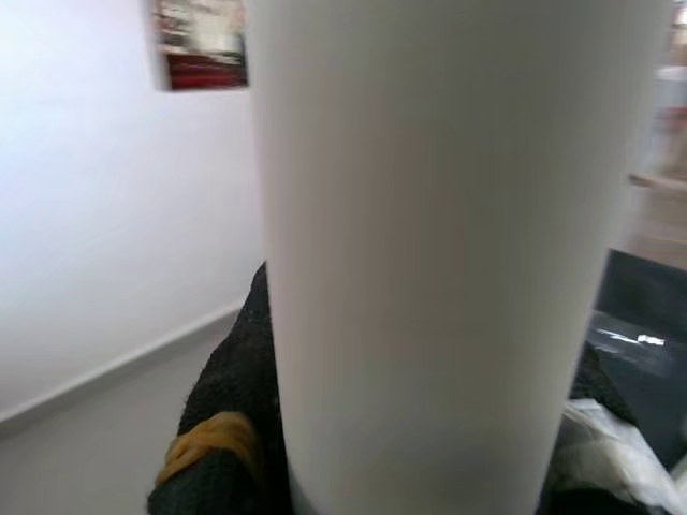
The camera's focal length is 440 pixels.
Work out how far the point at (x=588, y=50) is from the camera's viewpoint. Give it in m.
around 0.057 m
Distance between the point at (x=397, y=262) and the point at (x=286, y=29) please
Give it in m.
around 0.041 m
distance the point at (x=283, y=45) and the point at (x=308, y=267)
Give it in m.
around 0.036 m
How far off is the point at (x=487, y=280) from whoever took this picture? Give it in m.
around 0.063 m
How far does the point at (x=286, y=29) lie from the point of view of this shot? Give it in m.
around 0.069 m
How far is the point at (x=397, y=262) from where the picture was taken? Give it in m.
around 0.067 m
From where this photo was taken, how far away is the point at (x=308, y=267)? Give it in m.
around 0.069 m
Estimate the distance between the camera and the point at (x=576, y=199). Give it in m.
around 0.060 m
